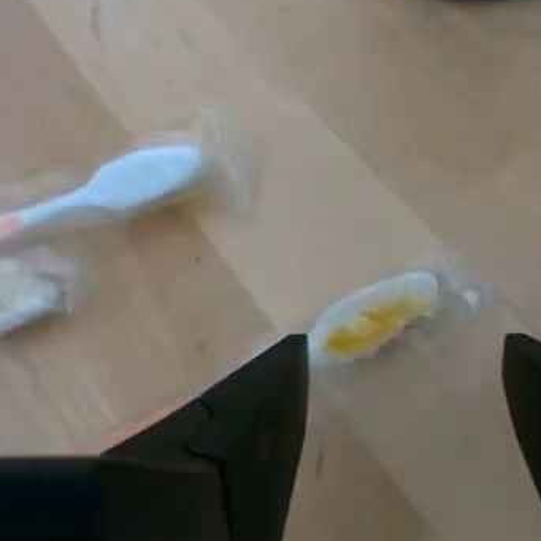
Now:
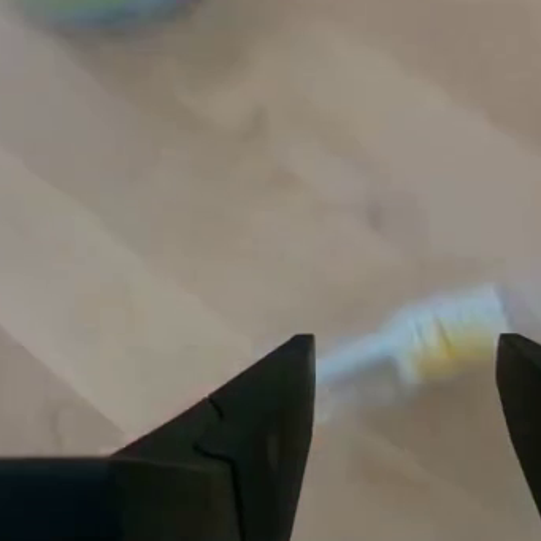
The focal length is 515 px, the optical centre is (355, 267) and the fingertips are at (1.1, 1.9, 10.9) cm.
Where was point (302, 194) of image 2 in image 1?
out of view
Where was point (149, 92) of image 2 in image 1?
[509, 81]
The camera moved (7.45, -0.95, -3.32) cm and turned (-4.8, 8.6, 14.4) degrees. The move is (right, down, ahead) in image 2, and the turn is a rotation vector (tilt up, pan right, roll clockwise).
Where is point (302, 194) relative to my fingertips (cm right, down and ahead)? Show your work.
In image 1: out of view, so can't triangulate
Depth ~ 15.7 cm
Right of the camera = (x - centre x) * depth / focal length = (302 - 355) * 15.7 / 515 = -1.6 cm
Down from the camera = (y - centre y) * depth / focal length = (194 - 267) * 15.7 / 515 = -2.2 cm
Offset = (right, down, depth) - fingertips = (-1.6, -2.2, 15.7) - (1.1, 1.9, 10.9) = (-2.7, -4.1, 4.8) cm
Between the fingers? no
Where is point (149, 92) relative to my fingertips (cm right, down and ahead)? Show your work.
In image 1: (509, 81)
Lens distortion: small
Corrected for the turn = (509, 81) rotated by (4.8, -8.6, -14.4) degrees = (376, 13)
Parallax in x = 376 - 149 = 227 px
Pixels from centre = 376 - 355 = 21 px
Depth = (focal length * move right - pixels from centre * move ahead) / parallax = (515 * 7.45 - 21 * (-3.32)) / 227 = (3836.75 - (-69.72)) / 227 = 3906.47 / 227 = 17.2 cm
Right of the camera = (x - centre x) * depth / focal length = (149 - 355) * 17.2 / 515 = -6.9 cm
Down from the camera = (y - centre y) * depth / focal length = (92 - 267) * 17.2 / 515 = -5.8 cm
Offset = (right, down, depth) - fingertips = (-6.9, -5.8, 17.2) - (1.1, 1.9, 10.9) = (-8.0, -7.7, 6.3) cm
Between the fingers? no
